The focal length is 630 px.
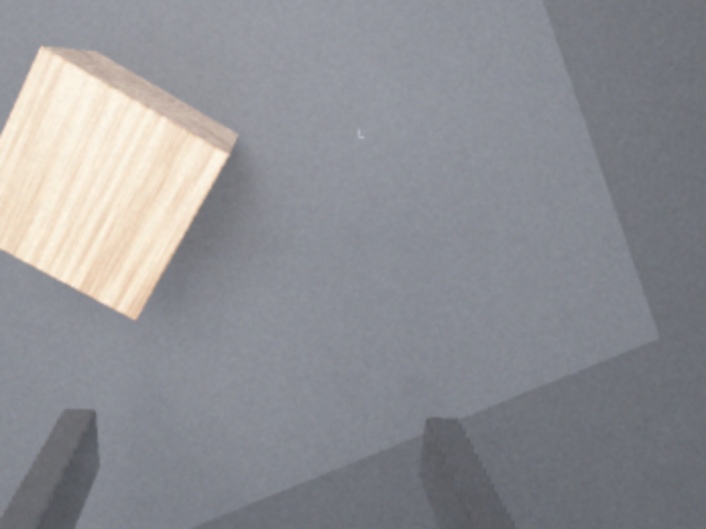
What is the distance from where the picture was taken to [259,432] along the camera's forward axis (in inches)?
8.07

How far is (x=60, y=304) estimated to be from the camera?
18.3 centimetres

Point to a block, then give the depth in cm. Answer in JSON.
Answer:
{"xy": [96, 178], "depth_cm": 13.1}

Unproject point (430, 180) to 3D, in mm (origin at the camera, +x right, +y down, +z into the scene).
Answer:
(21, -24, 187)

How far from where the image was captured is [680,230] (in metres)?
0.20

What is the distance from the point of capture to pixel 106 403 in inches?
7.69

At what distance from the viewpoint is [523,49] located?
0.18m

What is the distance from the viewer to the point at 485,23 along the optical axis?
0.18 metres

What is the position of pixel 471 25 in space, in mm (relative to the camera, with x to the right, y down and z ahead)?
(31, -64, 176)

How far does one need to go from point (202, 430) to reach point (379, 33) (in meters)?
0.13

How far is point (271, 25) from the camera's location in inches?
6.64

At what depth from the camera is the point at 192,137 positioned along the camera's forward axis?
0.13 metres
